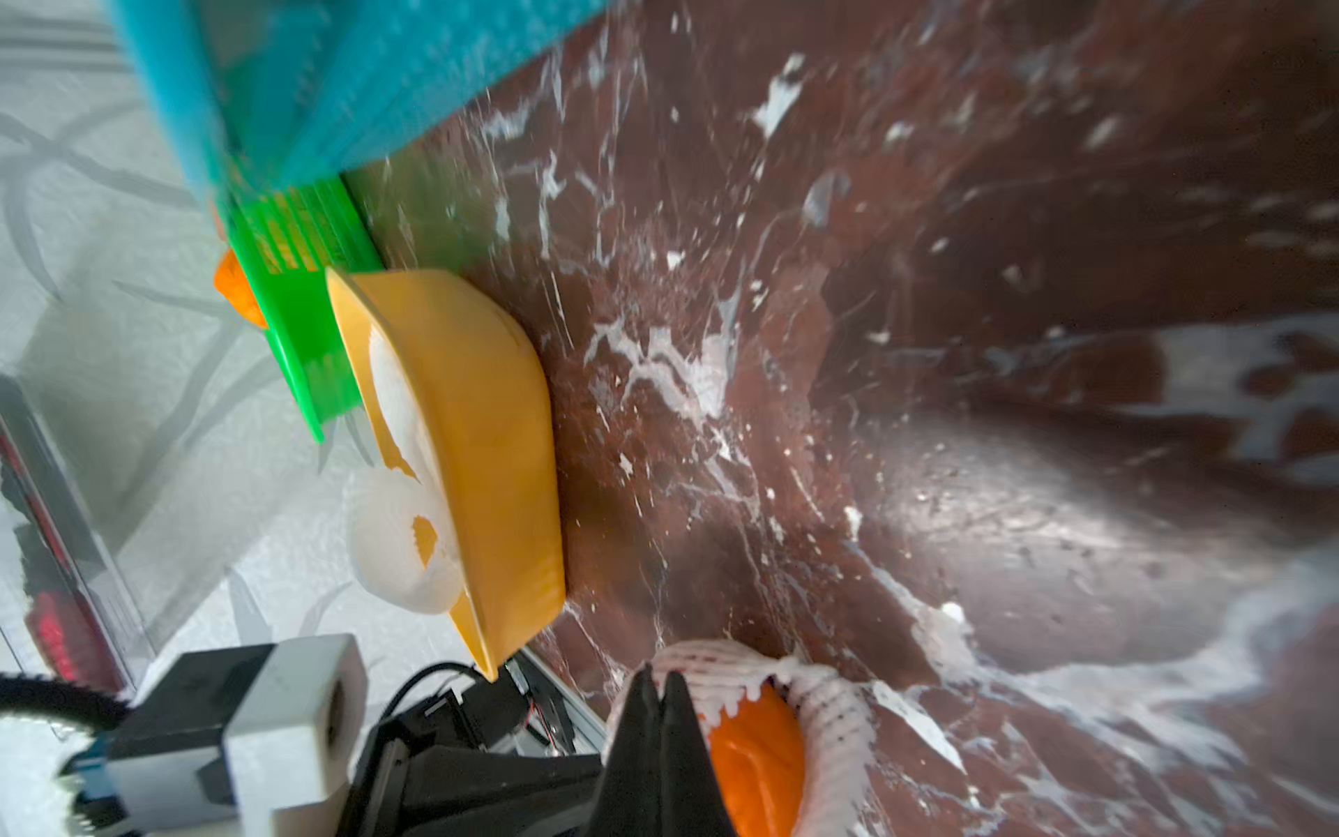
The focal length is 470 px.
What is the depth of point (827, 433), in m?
0.127
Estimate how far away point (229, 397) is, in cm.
62.3
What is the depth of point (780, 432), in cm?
13.9
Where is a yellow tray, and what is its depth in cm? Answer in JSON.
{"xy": [462, 347], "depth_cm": 21.2}
